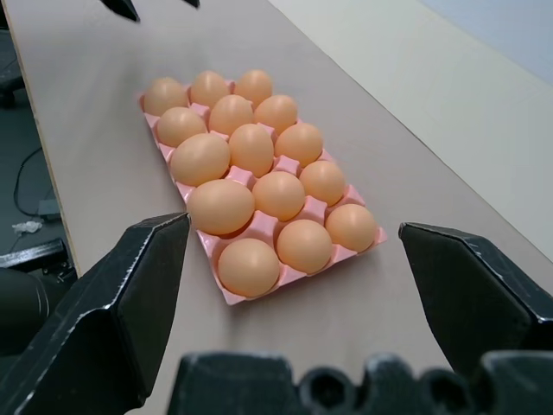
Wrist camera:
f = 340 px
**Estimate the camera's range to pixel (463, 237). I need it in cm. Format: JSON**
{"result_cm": 7.6}

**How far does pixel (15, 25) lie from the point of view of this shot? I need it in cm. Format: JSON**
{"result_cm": 41.9}

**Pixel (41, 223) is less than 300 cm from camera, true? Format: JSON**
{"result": true}

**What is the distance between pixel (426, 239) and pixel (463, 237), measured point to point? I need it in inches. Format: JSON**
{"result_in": 0.5}

